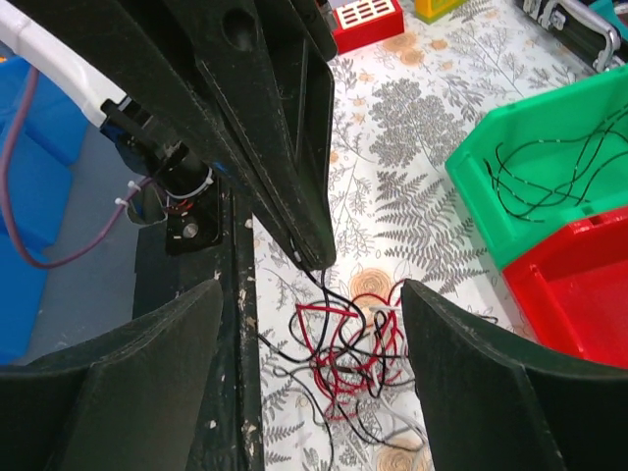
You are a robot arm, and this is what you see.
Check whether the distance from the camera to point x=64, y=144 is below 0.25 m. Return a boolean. false
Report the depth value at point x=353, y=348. 0.337 m
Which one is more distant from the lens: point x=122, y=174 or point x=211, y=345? point x=122, y=174
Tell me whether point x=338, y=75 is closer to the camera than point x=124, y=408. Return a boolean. false
